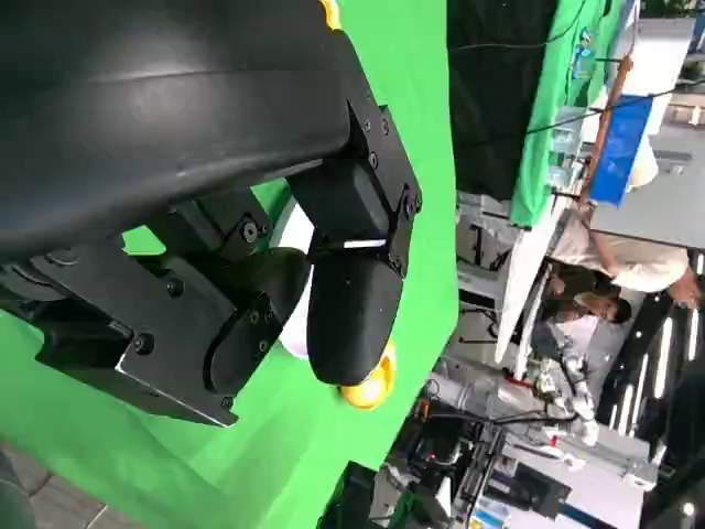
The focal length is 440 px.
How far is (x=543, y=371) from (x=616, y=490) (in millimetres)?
1189

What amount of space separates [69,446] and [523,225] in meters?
1.04

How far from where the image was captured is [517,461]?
3084mm

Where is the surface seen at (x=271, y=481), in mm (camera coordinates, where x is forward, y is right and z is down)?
(457, -92, 229)

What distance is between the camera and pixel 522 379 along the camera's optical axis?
112.49 inches

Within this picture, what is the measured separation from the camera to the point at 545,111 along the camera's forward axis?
888 millimetres

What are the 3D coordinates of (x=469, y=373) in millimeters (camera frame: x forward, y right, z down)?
(2724, 699, 674)

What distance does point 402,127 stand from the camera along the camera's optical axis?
51.2 centimetres

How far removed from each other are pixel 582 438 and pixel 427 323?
2.14 m

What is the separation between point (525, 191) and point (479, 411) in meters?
2.04

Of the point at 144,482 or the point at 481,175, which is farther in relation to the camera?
the point at 481,175

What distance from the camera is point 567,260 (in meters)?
2.31

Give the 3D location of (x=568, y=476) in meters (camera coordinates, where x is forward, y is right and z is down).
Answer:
(3.150, 1.543, 1.550)

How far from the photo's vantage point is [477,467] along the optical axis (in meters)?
3.01

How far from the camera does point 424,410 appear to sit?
9.324 ft

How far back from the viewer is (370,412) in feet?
2.20

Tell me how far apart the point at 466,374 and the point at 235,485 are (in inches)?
98.37

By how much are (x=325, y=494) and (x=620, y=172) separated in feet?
3.00

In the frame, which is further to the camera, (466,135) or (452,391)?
(452,391)

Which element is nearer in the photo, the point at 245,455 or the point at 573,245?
the point at 245,455

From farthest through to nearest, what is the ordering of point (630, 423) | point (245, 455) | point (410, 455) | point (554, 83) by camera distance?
point (630, 423), point (410, 455), point (554, 83), point (245, 455)

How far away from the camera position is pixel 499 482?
3107 mm

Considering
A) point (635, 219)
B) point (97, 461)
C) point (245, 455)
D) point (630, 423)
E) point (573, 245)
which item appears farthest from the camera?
point (630, 423)
